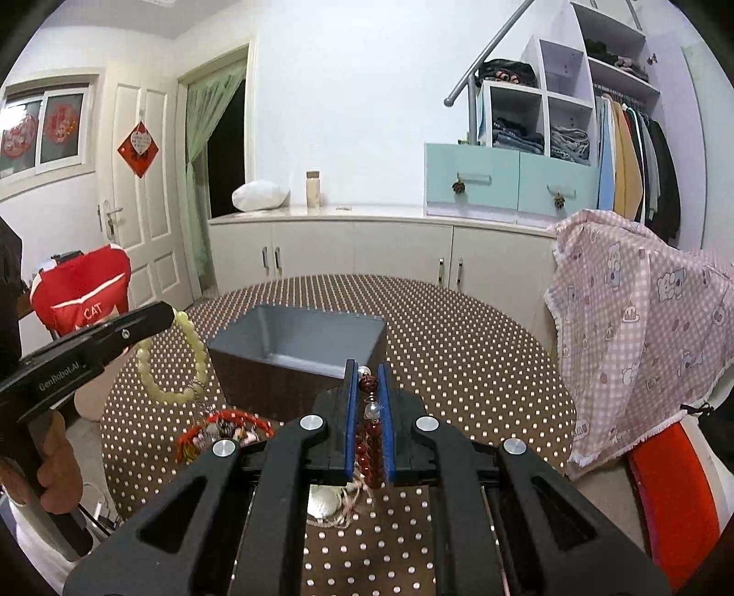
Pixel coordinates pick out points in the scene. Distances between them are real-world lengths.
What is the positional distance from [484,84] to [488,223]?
58.3cm

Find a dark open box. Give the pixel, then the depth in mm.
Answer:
[297,348], 302 mm

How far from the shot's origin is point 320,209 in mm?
1318

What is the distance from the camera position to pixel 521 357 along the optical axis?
0.969 ft

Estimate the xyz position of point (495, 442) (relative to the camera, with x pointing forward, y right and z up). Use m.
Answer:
(0.195, 0.107, -0.119)

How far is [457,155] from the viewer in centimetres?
92.6

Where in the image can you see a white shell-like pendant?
(325, 502)

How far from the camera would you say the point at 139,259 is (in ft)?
4.855

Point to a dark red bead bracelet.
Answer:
(370,440)

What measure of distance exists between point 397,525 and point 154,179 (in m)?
2.304

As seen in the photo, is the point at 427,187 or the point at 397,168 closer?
the point at 427,187

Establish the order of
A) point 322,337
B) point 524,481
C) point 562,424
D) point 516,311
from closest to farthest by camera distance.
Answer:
point 524,481 → point 562,424 → point 322,337 → point 516,311

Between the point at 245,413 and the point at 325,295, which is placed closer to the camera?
the point at 245,413

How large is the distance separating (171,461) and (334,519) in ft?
0.466

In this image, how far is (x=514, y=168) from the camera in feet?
2.897

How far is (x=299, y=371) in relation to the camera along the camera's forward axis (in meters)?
0.191

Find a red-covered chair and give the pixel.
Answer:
(82, 293)

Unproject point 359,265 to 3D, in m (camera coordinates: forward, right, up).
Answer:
(1.101, -0.025, 0.129)

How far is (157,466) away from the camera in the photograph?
0.156 m

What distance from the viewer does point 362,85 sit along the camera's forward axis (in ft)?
3.920

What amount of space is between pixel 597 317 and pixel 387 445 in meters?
0.889
